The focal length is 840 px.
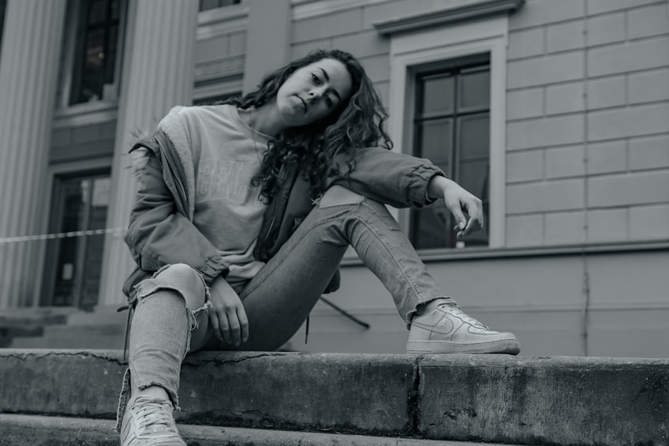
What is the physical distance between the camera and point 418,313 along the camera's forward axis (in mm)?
2458

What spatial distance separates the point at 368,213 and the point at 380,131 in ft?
1.50

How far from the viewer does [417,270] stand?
8.19 ft

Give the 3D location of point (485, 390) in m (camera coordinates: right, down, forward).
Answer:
(0.40, 0.45, 2.21)

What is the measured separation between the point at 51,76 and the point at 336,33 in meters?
3.73

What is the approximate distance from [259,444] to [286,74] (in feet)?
4.36

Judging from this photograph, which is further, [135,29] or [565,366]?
[135,29]

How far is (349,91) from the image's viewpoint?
2.99 m

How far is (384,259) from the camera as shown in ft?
8.24

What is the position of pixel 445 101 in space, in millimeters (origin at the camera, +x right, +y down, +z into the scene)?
(1179, -1284, 8886)

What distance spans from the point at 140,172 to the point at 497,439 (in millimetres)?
1422

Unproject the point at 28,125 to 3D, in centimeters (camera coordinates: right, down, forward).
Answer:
(-375, -119, 1035)

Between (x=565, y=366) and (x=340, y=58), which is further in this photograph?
(x=340, y=58)

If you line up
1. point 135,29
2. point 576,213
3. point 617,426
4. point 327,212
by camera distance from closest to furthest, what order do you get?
point 617,426, point 327,212, point 576,213, point 135,29

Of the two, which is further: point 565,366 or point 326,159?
point 326,159

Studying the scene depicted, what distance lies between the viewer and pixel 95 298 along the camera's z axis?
12.2 meters

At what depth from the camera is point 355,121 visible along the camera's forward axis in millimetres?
2860

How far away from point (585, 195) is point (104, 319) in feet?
15.5

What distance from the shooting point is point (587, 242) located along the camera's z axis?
293 inches

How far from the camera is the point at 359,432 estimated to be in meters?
2.38

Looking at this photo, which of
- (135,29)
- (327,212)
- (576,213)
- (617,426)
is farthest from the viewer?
(135,29)

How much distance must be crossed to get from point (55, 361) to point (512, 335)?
169 centimetres

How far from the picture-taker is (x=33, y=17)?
34.4 feet
